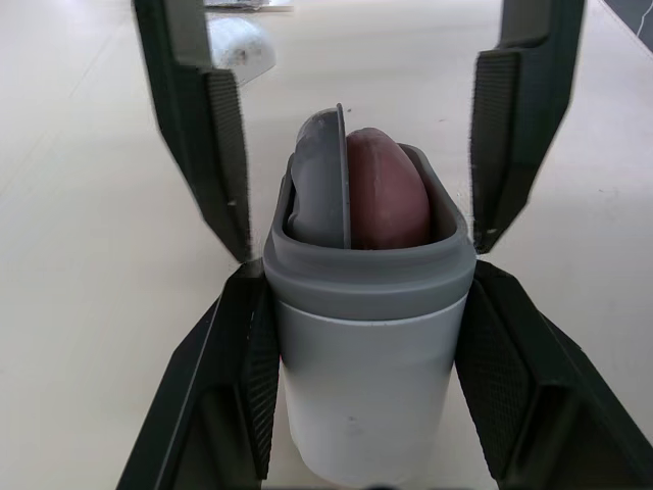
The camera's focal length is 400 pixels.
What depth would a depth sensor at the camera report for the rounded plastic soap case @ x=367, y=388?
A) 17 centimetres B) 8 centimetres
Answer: B)
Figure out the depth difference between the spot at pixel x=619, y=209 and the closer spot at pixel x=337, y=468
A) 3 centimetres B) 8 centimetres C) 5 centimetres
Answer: B)
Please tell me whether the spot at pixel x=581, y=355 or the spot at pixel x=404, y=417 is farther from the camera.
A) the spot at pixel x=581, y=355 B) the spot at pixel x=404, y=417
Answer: B)
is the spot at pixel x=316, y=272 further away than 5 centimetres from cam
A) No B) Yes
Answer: B)
